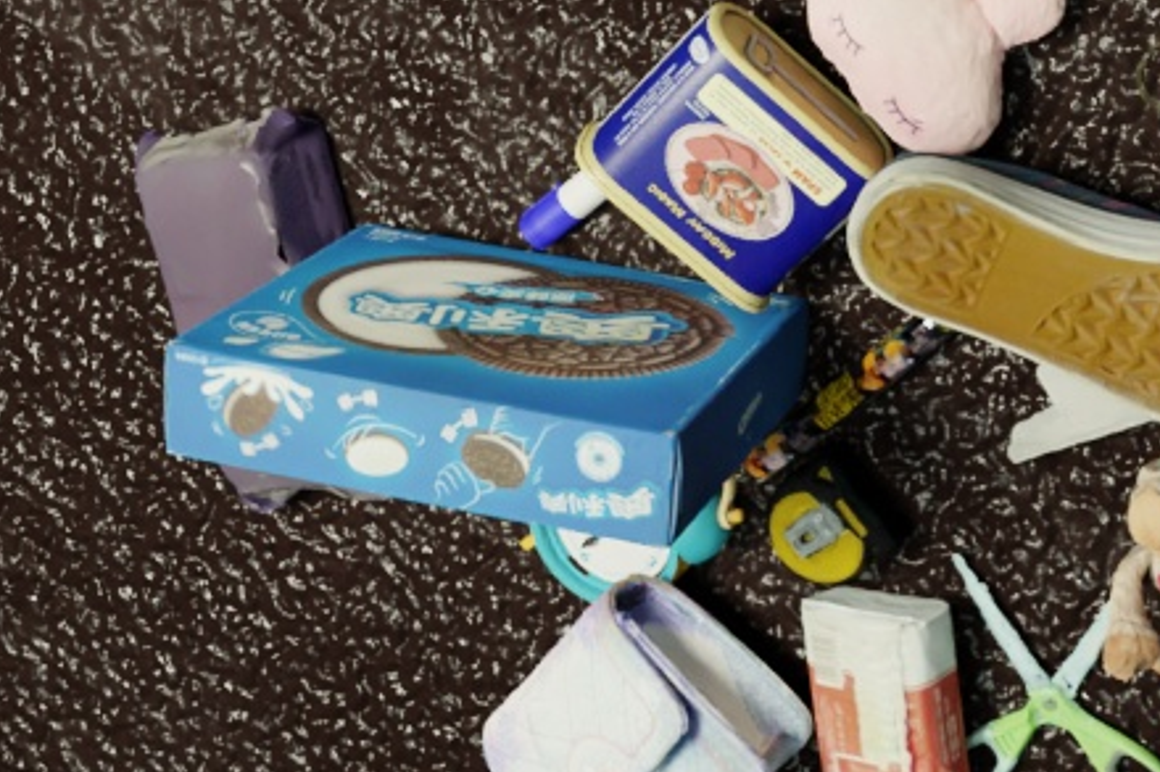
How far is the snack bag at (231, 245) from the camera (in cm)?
123.0
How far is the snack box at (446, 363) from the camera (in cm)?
110.1
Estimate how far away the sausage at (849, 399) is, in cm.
115.0
